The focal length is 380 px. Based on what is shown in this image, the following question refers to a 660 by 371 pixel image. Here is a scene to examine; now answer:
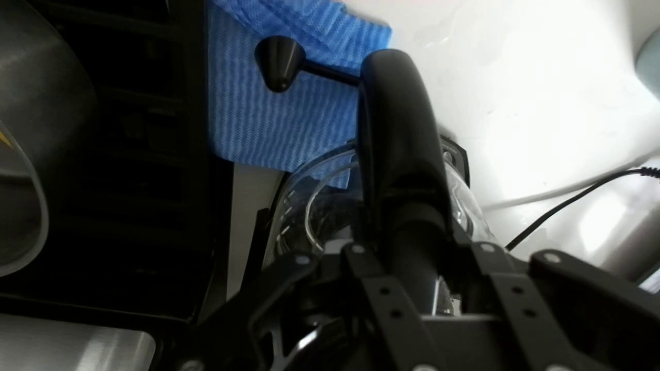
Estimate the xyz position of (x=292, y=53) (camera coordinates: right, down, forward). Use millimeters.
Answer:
(-27, -91, 255)

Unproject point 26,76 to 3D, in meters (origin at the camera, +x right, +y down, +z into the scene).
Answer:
(-0.163, -0.060, 0.202)

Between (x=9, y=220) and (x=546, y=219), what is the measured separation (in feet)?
1.48

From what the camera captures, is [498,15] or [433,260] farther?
[498,15]

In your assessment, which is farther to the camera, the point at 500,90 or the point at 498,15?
the point at 500,90

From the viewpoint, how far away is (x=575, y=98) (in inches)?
11.82

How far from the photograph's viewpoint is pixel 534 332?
0.08 m

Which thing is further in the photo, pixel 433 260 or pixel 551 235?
pixel 551 235

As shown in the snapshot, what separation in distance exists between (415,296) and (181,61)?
21.8 centimetres

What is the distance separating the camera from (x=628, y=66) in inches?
11.16

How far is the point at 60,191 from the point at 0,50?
7.8 centimetres

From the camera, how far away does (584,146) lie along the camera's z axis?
0.33m

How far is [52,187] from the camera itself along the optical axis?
0.21 metres

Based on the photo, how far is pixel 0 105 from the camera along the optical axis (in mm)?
180

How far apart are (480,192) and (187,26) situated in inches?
11.18

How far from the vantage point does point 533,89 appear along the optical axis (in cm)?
29.6

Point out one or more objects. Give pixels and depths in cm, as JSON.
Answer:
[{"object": "black handle", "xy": [402, 124], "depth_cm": 15.5}]

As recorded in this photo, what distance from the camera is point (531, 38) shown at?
27.3 centimetres
